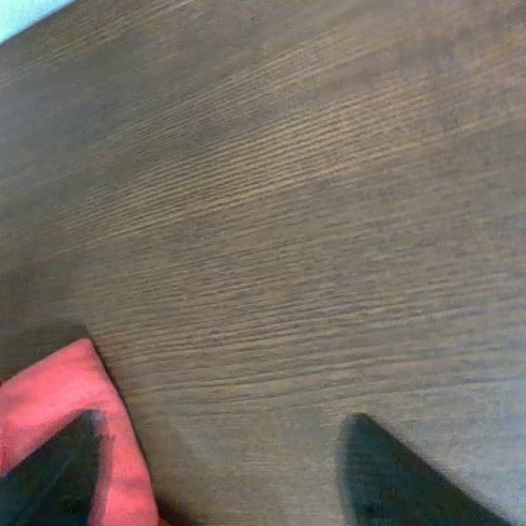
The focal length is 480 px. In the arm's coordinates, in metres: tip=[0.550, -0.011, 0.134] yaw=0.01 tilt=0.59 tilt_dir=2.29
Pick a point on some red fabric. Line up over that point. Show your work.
Red fabric: at (32, 402)
Going straight down, the gripper lands at: (342, 339)
Offset right in the image ≈ -0.175 m
Offset up in the image ≈ -0.046 m
Image right, in the arm's axes = (cos(yaw), sin(yaw)) = (cos(0.01), sin(0.01)) = (1.000, 0.010)
Image up, in the arm's axes = (-sin(yaw), cos(yaw)) = (-0.010, 1.000)
Move = offset right × image right + offset up × image up = -0.175 × (1.000, 0.010) + (-0.046) × (-0.010, 1.000) = (-0.175, -0.048) m
New position = tip + move = (0.550, -0.011) + (-0.175, -0.048) = (0.375, -0.059) m
Length of the move = √((-0.175)² + (-0.048)²) = 0.181 m
Lined up before the move (within 0.02 m)? 0.181 ≥ 0.02, so no
